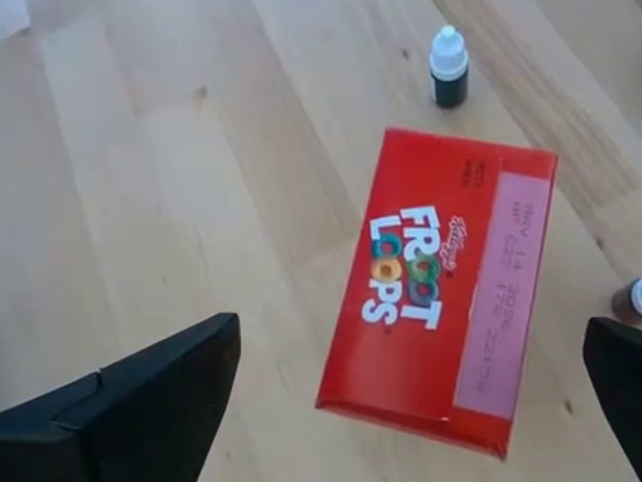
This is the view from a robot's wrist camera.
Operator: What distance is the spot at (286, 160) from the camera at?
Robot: Depth: 26.8 cm.
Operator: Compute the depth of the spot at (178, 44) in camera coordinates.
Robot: Somewhere near 31.3 cm.
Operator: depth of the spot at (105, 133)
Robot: Approximately 30.5 cm.
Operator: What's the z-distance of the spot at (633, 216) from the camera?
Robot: Roughly 21.3 cm.
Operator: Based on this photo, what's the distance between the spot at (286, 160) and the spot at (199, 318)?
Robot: Straight line: 9.5 cm.
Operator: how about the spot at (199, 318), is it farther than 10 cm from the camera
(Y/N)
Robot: Y
